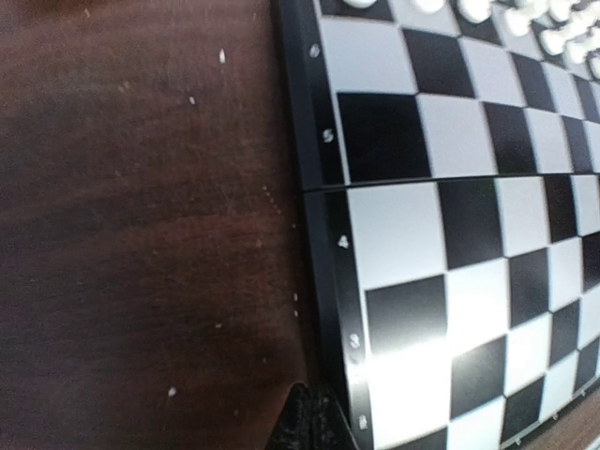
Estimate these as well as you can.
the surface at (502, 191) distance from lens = 11 centimeters
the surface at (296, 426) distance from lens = 7 centimeters
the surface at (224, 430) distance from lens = 10 centimeters
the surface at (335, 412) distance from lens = 7 centimeters
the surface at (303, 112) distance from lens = 9 centimeters
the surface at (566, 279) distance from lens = 12 centimeters
